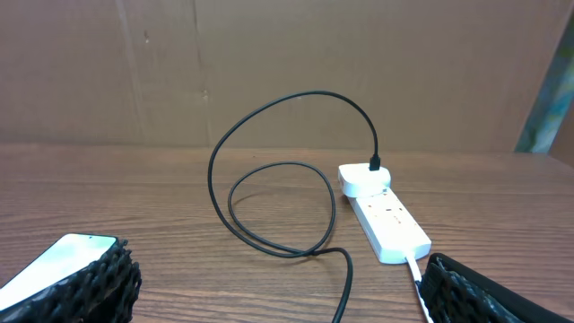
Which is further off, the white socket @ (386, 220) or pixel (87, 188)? pixel (87, 188)
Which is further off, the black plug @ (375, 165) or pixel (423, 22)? pixel (423, 22)
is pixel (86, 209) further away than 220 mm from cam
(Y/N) Y
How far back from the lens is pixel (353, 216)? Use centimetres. 41.7
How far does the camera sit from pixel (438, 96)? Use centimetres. 58.0
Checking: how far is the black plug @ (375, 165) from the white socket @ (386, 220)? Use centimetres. 8.2
